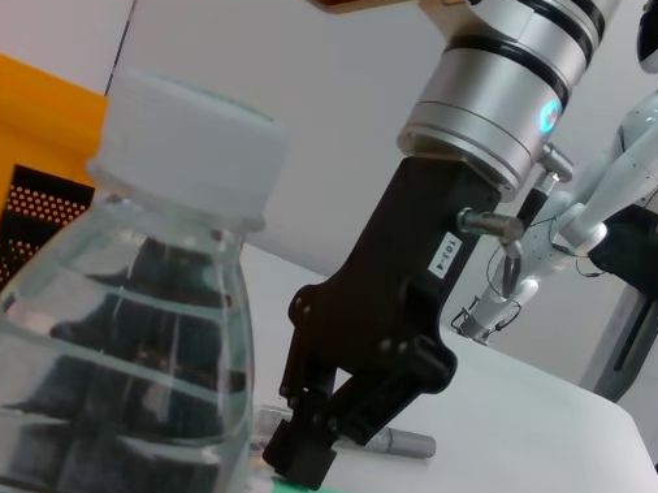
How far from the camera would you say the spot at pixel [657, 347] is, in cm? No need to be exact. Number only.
193
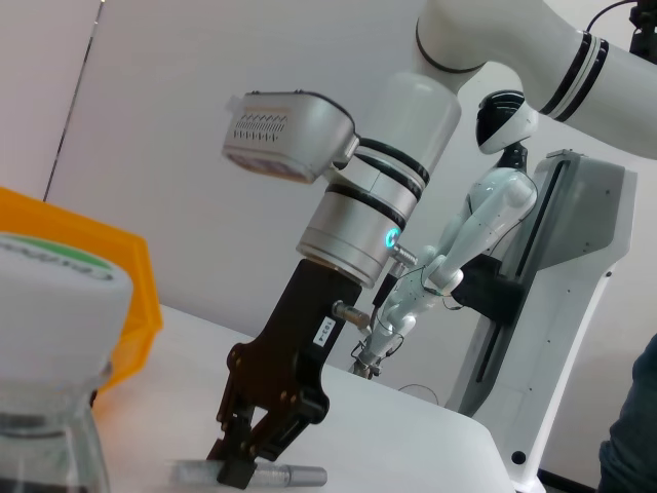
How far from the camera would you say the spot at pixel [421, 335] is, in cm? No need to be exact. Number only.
252
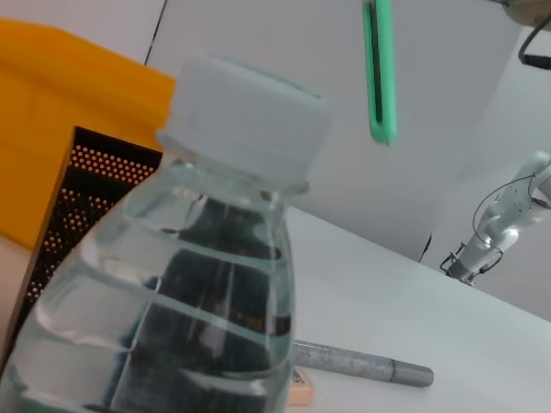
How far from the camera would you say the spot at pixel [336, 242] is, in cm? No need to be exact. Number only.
72
